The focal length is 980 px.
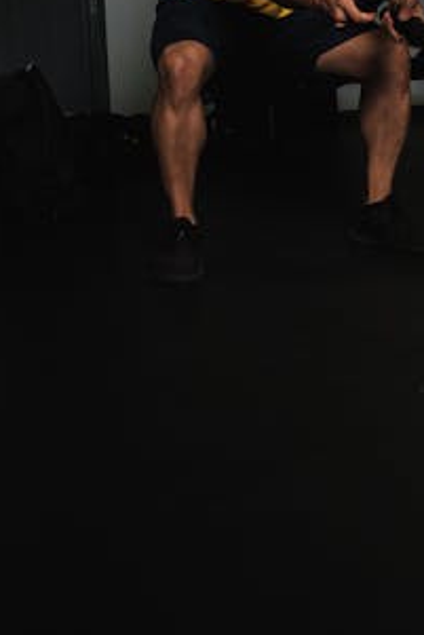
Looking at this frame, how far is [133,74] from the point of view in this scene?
12.1ft

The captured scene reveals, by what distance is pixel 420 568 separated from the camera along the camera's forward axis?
2.59 feet

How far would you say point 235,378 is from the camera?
1226mm

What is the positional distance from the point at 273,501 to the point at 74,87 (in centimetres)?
304

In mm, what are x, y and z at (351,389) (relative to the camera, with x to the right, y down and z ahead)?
(165, 83, 1172)

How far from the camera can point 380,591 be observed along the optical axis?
76cm

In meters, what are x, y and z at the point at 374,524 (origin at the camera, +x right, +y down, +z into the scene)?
(0.14, 0.17, 0.86)

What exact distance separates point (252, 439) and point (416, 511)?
0.22 metres

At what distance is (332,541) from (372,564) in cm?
5

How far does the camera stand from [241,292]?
160 centimetres

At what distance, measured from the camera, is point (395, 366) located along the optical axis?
124 cm

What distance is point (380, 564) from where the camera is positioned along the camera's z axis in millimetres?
801

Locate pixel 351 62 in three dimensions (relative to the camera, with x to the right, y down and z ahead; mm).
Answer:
(262, -482, 1796)

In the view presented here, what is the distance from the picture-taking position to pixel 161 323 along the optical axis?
4.78 feet

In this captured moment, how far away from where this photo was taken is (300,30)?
1.82 metres

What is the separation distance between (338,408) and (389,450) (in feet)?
0.41
